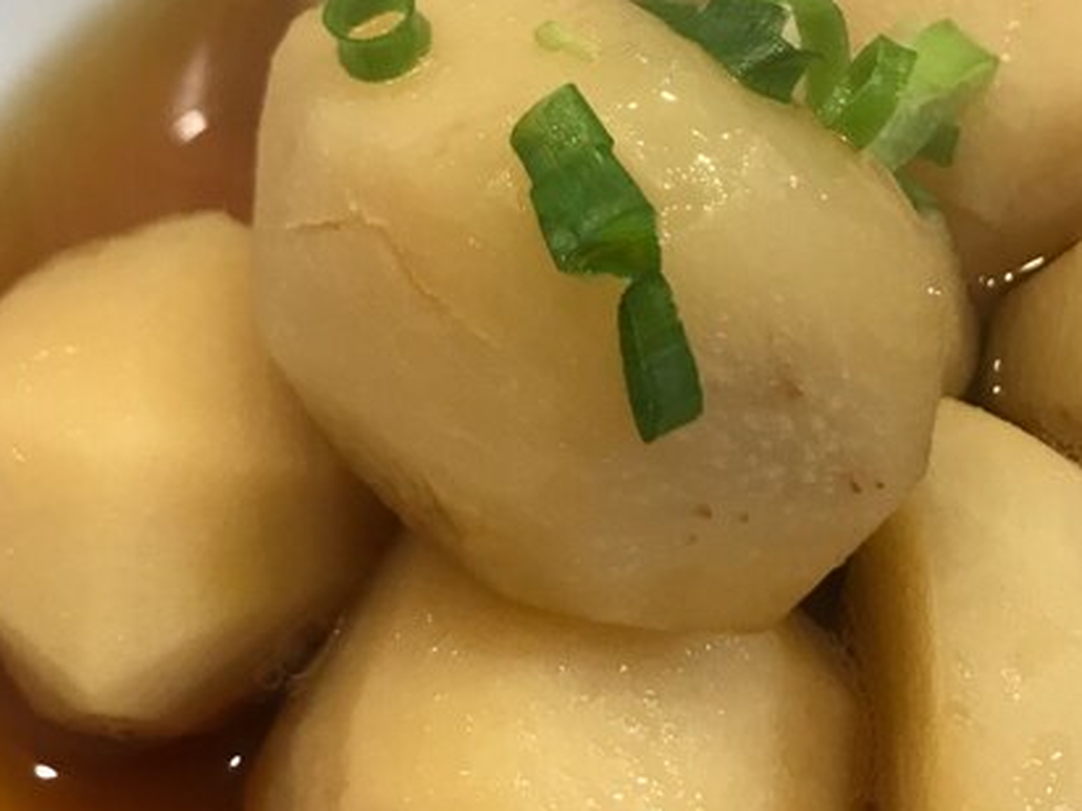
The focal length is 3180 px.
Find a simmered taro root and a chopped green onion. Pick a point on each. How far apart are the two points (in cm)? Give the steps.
Simmered taro root: at (1057, 791), depth ≈ 20.7 cm
Chopped green onion: at (610, 248), depth ≈ 19.3 cm
Offset across the image ≈ 4.6 cm
Depth offset = 20.7 − 19.3 = 1.4 cm
Total distance = √(offset across the image² + depth offset²) = √(4.6² + 1.4²) = 4.8 cm
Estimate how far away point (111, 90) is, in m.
0.280
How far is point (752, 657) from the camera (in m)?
0.214
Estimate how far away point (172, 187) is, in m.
0.277
